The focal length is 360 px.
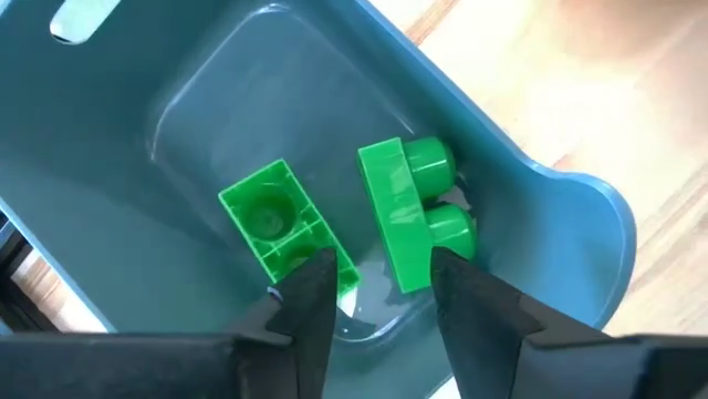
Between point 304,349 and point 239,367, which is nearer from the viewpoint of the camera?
point 239,367

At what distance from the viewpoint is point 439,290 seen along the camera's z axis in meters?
0.097

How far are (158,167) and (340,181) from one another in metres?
0.100

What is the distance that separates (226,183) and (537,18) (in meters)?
0.176

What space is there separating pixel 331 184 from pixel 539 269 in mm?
103

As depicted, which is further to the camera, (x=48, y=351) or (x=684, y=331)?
(x=684, y=331)

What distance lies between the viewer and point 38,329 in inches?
8.02

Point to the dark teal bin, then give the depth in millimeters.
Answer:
(134, 190), 172 millimeters

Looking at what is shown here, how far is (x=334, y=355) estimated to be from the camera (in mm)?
183

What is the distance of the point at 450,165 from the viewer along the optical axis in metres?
0.159

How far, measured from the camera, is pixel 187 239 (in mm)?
178

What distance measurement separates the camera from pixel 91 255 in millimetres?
130

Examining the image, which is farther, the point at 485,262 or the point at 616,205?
the point at 485,262

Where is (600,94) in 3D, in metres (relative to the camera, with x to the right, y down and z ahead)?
(0.115, -0.051, 0.167)

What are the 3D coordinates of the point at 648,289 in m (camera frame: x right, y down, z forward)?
(0.138, 0.041, 0.168)

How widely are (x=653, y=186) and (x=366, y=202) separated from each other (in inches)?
5.31

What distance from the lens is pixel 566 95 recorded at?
0.169 m

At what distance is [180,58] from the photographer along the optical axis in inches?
7.25
